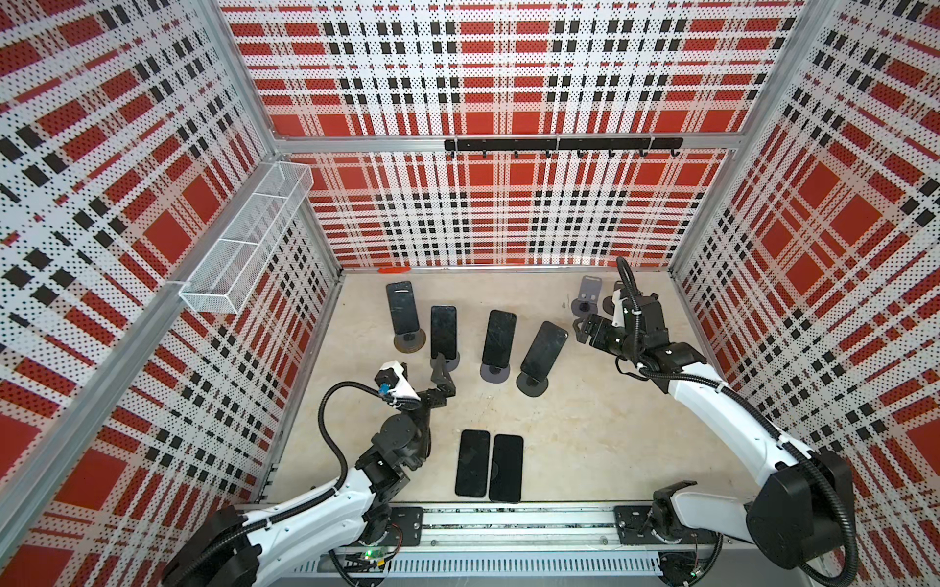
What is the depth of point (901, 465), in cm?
59.0
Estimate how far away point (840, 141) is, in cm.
68.1
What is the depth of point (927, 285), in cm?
55.0
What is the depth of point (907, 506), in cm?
58.1
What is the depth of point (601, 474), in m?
0.825
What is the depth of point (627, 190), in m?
1.050
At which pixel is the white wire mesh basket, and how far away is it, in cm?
(219, 279), 69.5 cm
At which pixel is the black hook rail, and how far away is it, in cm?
(483, 145), 89.6 cm
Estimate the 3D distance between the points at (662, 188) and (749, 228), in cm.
25.1
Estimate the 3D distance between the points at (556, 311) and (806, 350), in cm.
59.6
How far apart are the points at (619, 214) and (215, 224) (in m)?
1.049
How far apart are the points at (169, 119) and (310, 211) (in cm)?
43.6
